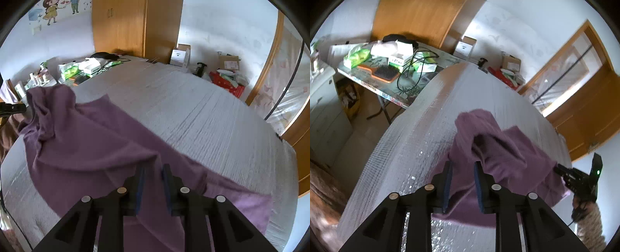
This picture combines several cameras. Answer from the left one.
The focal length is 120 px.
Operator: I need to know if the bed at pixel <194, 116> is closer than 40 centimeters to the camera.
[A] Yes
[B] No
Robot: [A]
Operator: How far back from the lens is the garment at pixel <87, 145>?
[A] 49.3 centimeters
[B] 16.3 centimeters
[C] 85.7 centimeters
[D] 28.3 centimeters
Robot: [B]
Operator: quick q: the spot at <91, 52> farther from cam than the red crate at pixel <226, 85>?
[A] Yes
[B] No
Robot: [A]
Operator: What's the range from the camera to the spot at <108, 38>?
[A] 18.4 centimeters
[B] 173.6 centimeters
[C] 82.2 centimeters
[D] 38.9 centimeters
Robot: [C]
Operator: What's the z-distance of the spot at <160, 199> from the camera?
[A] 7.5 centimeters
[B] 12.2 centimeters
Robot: [B]
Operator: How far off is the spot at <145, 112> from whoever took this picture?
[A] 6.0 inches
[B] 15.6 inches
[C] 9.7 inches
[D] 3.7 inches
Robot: [C]
